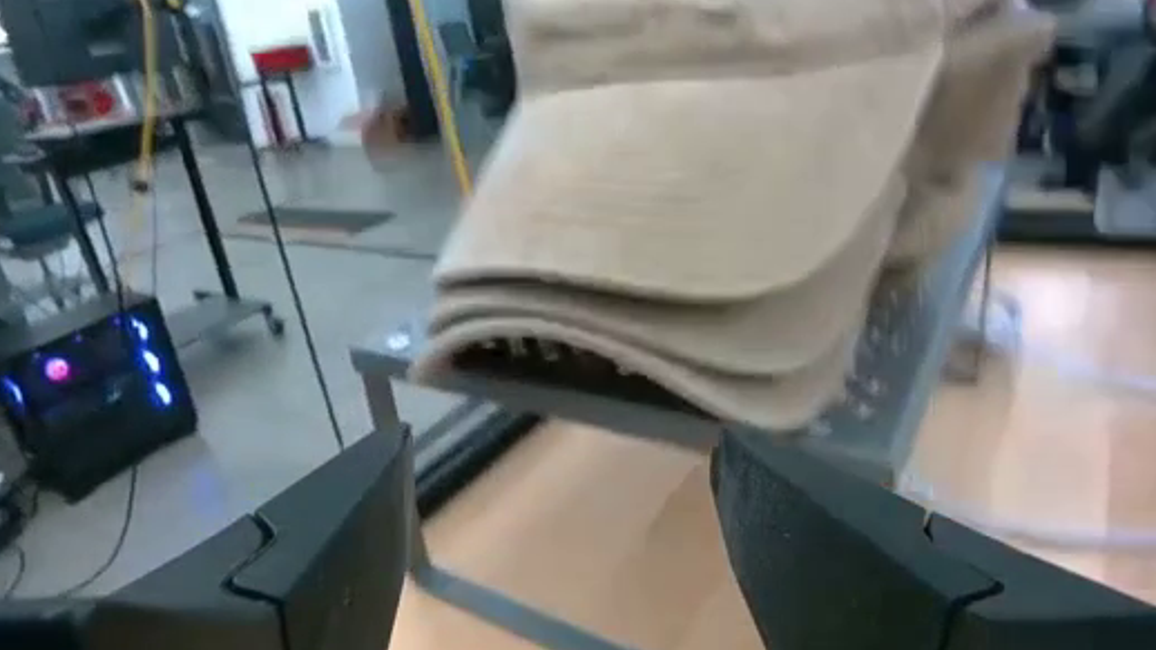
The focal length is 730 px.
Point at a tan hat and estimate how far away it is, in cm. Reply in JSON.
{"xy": [688, 170], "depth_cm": 19.2}
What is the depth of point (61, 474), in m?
2.052
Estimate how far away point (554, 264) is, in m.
0.185
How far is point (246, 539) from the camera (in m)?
0.069
